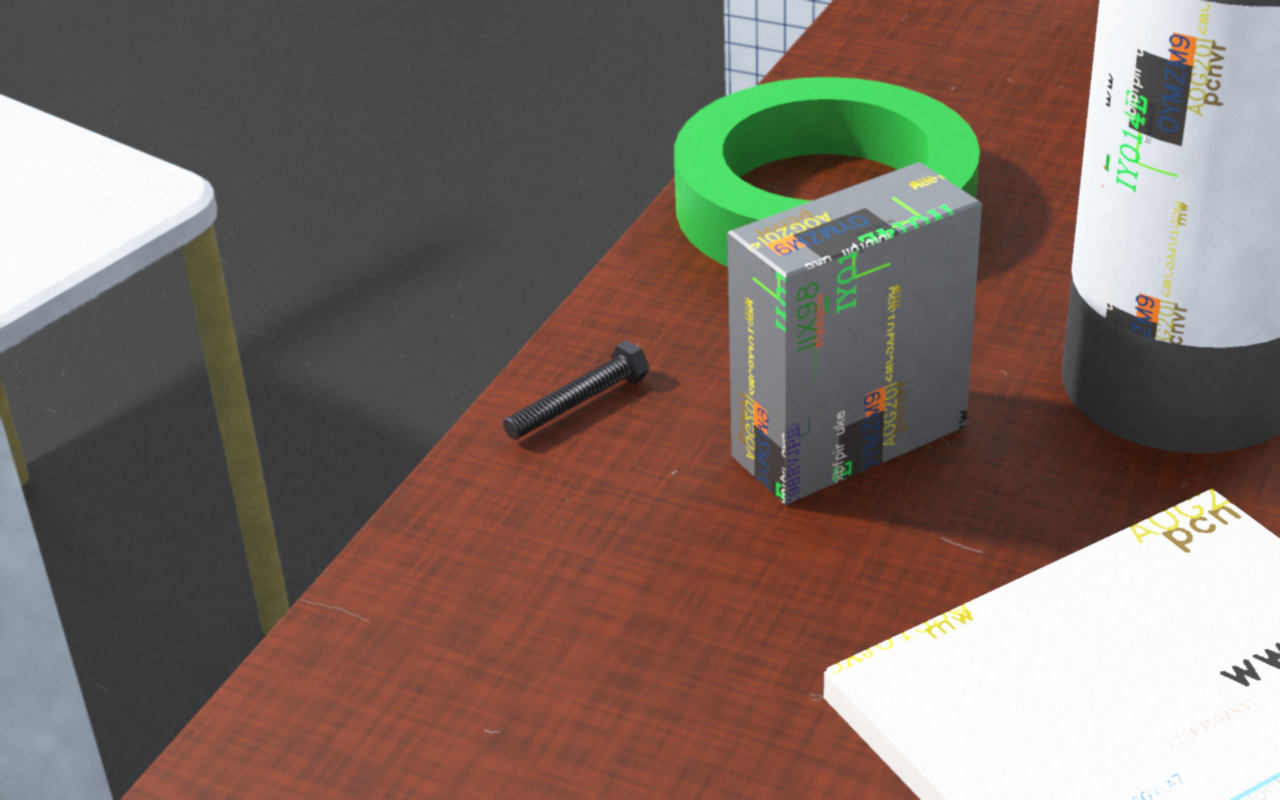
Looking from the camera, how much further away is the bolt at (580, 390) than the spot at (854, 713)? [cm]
11.7 cm
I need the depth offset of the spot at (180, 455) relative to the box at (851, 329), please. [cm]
145.9 cm
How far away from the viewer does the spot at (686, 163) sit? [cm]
72.3 cm
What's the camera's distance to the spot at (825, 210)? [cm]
57.8 cm
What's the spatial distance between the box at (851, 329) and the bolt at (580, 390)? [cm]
10.4 cm
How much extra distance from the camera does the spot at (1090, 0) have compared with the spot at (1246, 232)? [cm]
30.6 cm
